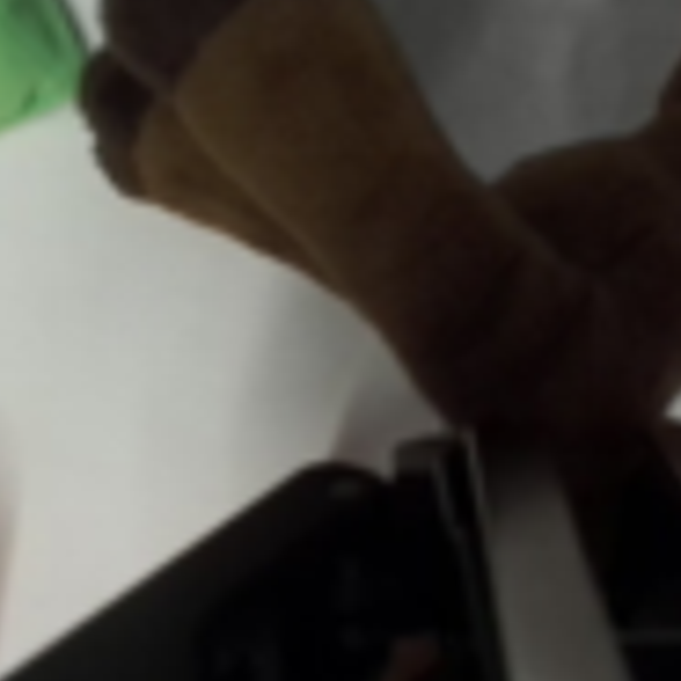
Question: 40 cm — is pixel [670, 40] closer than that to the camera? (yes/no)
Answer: Yes

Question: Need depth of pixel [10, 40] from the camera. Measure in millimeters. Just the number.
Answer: 183

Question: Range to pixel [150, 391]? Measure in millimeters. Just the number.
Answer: 234

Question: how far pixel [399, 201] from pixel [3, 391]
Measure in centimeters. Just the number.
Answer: 15.5

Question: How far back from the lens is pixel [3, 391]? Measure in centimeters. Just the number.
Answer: 23.4

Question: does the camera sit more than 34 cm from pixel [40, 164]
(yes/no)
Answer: No

